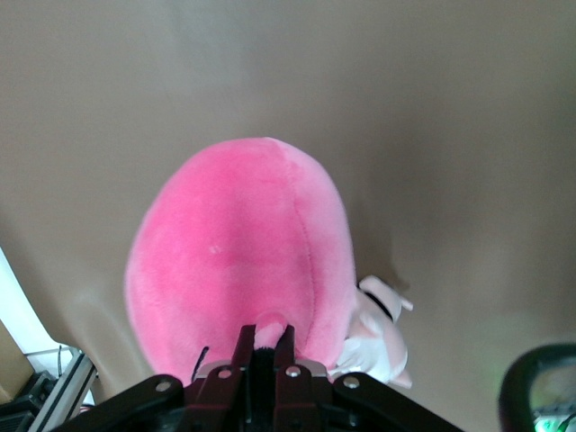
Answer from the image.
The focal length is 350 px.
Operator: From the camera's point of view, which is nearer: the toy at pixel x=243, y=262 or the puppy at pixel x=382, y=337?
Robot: The toy.
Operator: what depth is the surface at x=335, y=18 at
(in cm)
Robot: 46.3 cm.
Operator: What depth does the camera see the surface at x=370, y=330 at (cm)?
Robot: 51.7 cm.
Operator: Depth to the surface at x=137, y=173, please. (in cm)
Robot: 51.8 cm.
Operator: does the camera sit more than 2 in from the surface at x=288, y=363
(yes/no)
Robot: Yes.
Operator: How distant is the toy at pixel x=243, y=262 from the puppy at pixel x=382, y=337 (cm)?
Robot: 41.4 cm.
